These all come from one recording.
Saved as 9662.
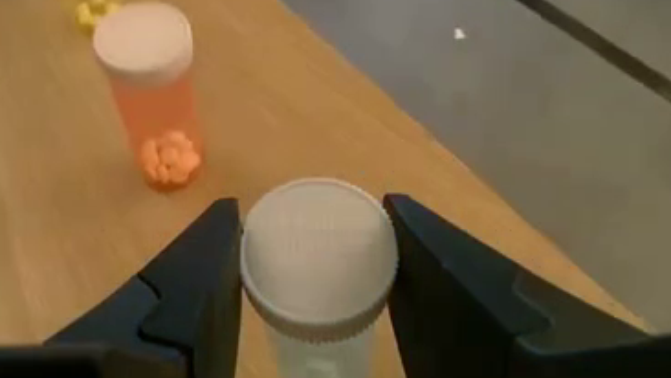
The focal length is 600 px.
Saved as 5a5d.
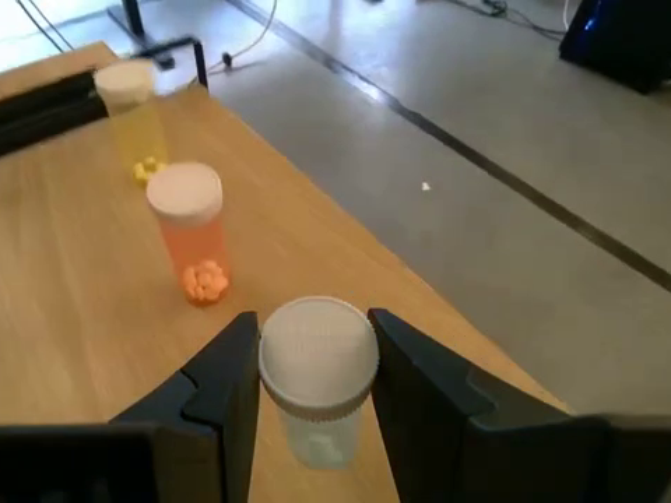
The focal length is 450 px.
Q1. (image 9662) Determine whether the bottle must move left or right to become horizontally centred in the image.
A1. right

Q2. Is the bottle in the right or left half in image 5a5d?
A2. left

